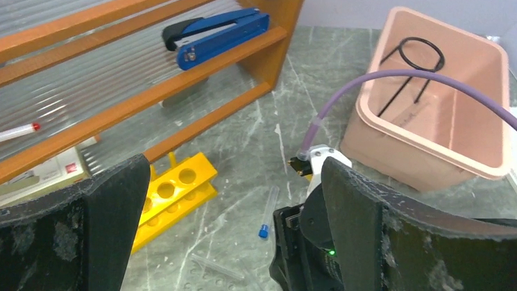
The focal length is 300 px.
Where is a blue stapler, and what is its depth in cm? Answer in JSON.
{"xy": [201, 37], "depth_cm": 40.2}
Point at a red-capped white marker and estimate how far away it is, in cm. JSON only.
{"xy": [21, 130], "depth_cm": 32.0}
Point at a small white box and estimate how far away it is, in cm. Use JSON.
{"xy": [54, 174], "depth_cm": 40.6}
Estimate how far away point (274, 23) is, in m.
0.463
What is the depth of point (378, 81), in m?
0.643
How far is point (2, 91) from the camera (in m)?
0.357
